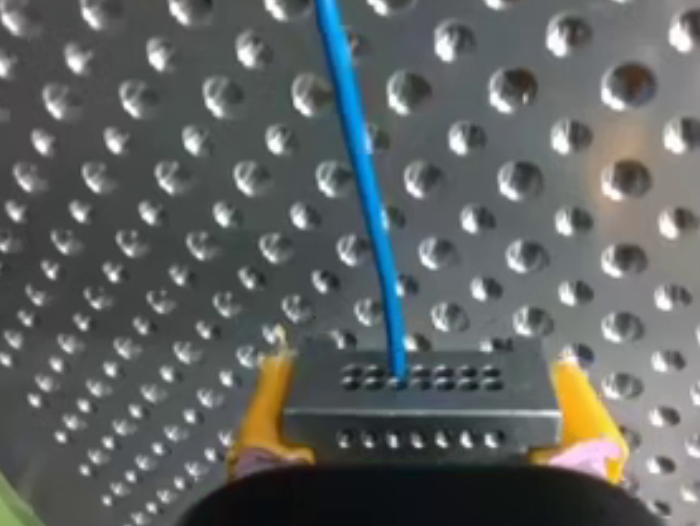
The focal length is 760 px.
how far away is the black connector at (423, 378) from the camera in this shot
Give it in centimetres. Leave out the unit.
12.0
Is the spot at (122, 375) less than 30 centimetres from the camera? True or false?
True
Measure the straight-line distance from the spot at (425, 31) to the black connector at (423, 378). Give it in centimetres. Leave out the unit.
6.3
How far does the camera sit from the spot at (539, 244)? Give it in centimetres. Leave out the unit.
16.1
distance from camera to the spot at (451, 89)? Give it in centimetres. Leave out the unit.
14.4
